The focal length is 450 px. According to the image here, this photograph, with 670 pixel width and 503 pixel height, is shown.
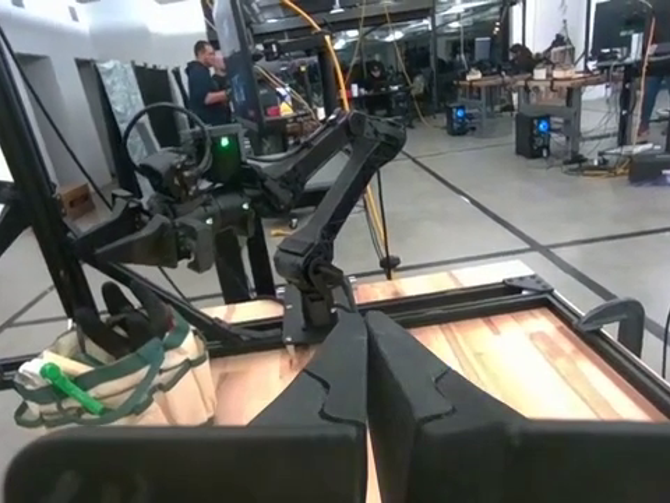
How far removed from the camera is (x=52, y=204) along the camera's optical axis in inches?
24.01

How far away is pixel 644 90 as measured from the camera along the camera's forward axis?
4.115m

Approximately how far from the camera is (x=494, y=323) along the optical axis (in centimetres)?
70.5

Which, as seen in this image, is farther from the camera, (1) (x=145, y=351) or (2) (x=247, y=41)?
(2) (x=247, y=41)

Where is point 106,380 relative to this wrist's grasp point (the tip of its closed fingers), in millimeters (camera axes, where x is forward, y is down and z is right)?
(355, 117, -247)

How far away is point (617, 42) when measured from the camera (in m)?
4.052

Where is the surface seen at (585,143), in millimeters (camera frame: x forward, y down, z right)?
(4835, -1140, 2636)

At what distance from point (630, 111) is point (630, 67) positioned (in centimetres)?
41.1

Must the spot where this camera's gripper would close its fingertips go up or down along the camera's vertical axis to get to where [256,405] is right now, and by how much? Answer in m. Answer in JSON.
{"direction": "down", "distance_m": 0.186}

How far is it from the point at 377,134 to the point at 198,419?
49.0 cm

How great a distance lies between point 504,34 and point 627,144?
2180 mm

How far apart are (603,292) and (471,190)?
2070 millimetres

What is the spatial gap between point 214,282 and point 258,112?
2.121 m

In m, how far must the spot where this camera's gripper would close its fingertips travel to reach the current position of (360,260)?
3.004

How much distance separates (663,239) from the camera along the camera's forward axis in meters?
2.839

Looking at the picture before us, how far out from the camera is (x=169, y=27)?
512.1 cm

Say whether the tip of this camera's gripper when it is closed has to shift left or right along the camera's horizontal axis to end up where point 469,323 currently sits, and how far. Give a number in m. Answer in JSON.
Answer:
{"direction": "right", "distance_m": 0.203}

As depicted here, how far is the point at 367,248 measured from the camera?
330.1cm

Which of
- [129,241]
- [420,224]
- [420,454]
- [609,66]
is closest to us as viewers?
[420,454]

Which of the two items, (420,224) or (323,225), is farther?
(420,224)

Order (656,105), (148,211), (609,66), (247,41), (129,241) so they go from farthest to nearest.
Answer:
(656,105)
(609,66)
(247,41)
(148,211)
(129,241)

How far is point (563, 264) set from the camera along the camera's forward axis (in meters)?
2.704

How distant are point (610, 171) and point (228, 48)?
4079mm

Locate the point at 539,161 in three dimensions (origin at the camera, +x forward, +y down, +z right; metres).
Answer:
(4.955, -0.973, 2.205)

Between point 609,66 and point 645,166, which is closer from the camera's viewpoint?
point 645,166

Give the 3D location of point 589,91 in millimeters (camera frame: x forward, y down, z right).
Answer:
(5011, -1746, 2778)

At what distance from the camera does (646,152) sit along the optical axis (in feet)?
12.653
